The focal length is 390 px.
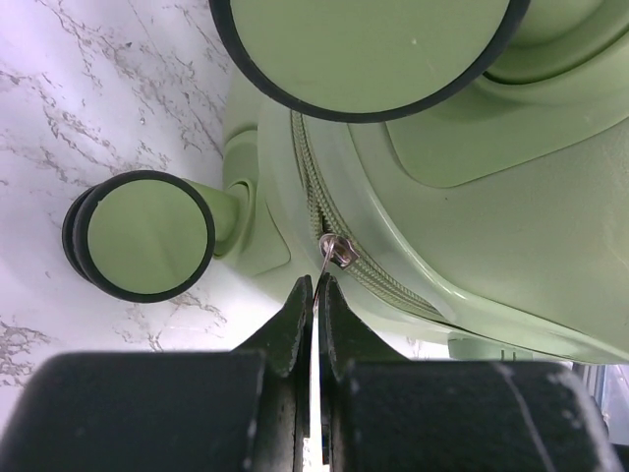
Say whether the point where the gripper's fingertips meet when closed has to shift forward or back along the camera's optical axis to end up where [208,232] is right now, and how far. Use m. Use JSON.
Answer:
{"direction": "forward", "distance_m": 0.026}

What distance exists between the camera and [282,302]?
0.24 metres

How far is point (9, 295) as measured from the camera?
0.16 m

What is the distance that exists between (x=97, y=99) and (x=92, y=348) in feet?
0.42

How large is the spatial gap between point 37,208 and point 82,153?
3.6cm

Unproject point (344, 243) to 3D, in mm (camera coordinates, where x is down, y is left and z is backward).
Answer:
(2, -9, -145)

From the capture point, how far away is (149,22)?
238 mm

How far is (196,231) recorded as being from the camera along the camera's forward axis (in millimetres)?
172

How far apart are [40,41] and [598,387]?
2.715ft

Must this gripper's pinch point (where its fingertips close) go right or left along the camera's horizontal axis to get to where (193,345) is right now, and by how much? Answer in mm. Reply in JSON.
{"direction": "left", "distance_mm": 67}

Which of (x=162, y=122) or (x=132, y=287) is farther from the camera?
(x=162, y=122)

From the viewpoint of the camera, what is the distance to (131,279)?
15.4cm

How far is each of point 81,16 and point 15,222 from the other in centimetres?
12.3

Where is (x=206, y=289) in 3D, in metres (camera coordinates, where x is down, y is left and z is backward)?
(0.030, 0.065, -0.221)

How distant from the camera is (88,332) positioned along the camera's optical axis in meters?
0.18

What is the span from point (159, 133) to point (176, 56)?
58 mm

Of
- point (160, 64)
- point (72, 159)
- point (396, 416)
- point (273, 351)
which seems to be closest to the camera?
point (396, 416)

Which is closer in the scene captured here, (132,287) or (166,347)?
(132,287)

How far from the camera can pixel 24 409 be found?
0.104 feet

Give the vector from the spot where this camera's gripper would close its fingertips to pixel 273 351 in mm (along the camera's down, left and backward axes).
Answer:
(5, 8, 69)

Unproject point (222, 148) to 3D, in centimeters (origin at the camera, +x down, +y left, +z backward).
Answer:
(-5.8, 6.4, -25.2)

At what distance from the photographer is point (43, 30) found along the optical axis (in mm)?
195

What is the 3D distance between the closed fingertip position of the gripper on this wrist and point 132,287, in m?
0.07

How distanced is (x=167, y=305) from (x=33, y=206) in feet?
0.25

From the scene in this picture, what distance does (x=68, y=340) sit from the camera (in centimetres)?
17.1

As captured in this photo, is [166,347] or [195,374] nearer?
[195,374]

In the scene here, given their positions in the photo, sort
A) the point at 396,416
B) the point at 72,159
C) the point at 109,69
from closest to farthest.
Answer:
the point at 396,416 < the point at 72,159 < the point at 109,69
